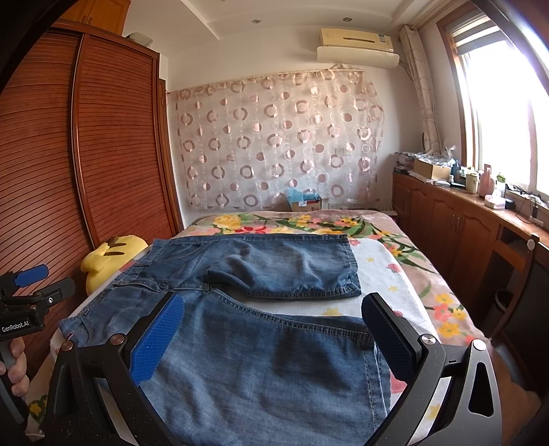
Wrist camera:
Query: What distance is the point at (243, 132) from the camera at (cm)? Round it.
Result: 208 cm or so.
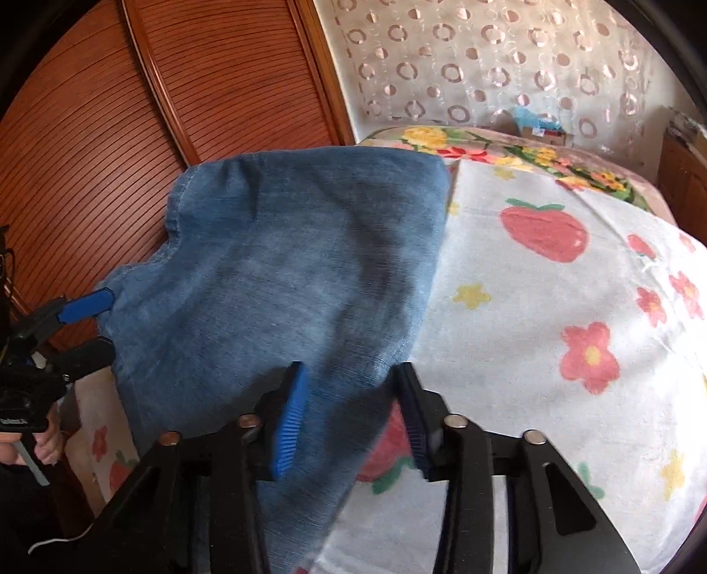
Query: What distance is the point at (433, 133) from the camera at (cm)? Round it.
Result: 109 cm or so.
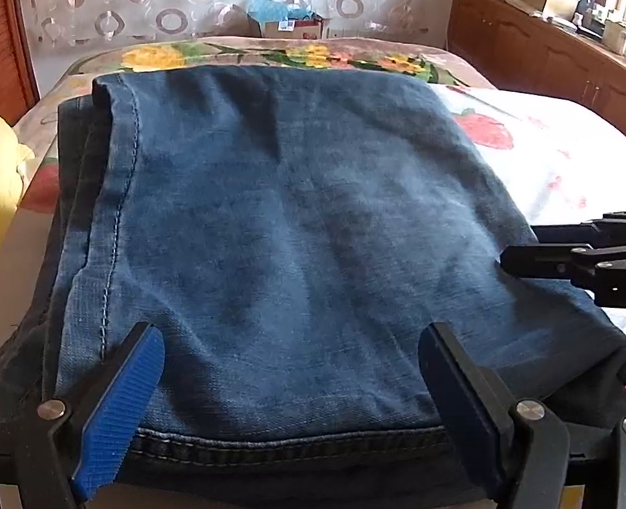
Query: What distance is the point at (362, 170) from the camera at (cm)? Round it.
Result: 21 cm or so.
